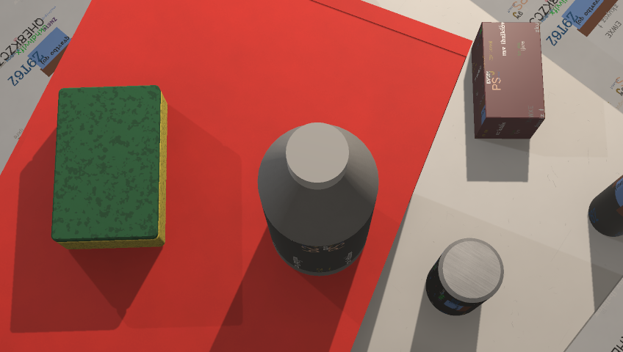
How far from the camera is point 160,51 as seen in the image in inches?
24.22

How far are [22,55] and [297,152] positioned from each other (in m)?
1.52

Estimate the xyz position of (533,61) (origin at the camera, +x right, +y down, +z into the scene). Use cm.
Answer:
(25.0, -12.9, 98.7)

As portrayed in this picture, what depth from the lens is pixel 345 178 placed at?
0.43 metres

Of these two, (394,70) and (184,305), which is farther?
(394,70)

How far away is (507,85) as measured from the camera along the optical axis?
980mm

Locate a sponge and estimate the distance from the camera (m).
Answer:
[110, 168], 0.559 m

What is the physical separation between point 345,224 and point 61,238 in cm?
19.9

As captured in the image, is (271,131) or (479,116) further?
(479,116)

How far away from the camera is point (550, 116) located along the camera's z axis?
3.442 feet

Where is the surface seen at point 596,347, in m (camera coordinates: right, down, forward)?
(0.528, 0.318, 1.622)

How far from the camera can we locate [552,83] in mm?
1060

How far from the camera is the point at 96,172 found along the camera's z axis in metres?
0.56

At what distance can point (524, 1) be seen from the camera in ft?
5.95

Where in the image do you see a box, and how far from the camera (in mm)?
(508, 81), 981 mm

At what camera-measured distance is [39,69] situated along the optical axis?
178.7cm

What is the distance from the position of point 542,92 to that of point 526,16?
0.88 metres

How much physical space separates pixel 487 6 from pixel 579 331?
0.98 metres

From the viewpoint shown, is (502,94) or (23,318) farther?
(502,94)
